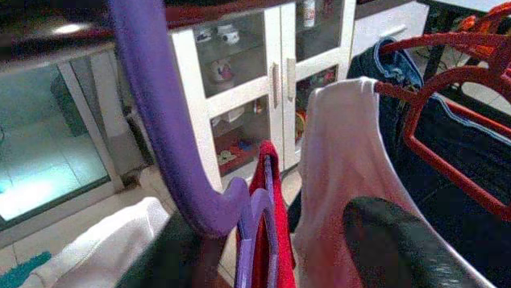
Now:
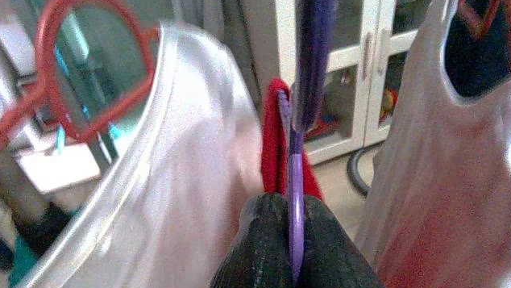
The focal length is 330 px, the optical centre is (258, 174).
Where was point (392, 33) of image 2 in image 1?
[296, 61]
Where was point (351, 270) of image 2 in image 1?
on the gripper
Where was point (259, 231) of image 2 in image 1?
on the gripper
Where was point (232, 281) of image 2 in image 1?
on the gripper
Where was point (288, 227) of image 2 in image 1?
on the gripper
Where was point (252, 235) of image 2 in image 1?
on the gripper
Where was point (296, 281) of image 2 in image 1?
on the gripper
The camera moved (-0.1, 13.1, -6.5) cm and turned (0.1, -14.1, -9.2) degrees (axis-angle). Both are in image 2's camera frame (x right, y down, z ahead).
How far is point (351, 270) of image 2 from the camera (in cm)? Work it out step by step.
Match in image 1: it moves with the camera, so can't triangulate
Depth ≈ 6.4 cm
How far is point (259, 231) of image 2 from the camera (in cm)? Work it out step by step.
Match in image 1: it moves with the camera, so can't triangulate
Depth ≈ 7.2 cm
